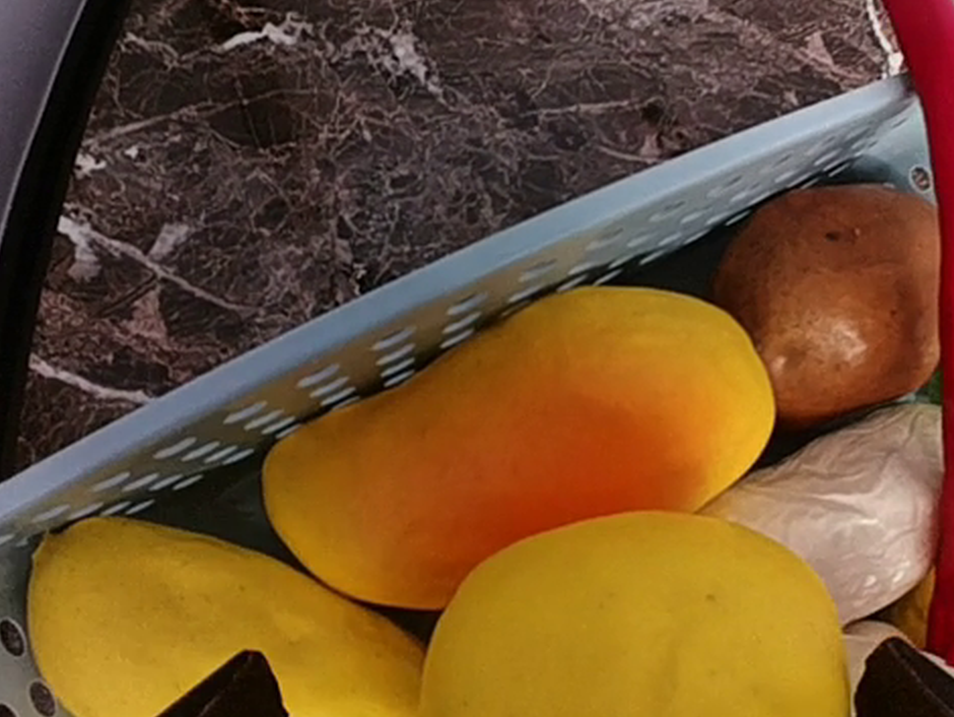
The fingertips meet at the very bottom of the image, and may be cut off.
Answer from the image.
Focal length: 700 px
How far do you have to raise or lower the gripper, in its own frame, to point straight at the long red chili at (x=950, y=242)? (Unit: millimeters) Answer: The up/down move of the end effector in its own frame that lines it up with the long red chili at (x=950, y=242) is 49 millimeters up.
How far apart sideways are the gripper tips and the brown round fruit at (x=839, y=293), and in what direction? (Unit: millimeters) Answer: To line the gripper up with the brown round fruit at (x=839, y=293), it needs to move 68 millimeters right.
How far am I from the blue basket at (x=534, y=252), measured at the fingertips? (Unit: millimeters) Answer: The blue basket at (x=534, y=252) lies roughly 71 millimeters from the fingertips.
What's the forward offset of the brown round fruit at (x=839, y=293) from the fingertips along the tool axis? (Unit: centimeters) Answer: The along-axis distance from the fingertips to the brown round fruit at (x=839, y=293) works out to 9.2 centimeters.
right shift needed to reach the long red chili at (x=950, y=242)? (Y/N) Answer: Y
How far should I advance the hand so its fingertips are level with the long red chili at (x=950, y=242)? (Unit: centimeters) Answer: The forward distance from the fingertips along the tool axis to the long red chili at (x=950, y=242) is 6.7 centimeters.
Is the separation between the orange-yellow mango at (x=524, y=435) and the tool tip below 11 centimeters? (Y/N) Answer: Y
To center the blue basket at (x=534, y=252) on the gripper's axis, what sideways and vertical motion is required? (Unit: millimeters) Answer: Aligning the claw with the blue basket at (x=534, y=252) in the gripper's frame takes 7 millimeters left and 50 millimeters up.
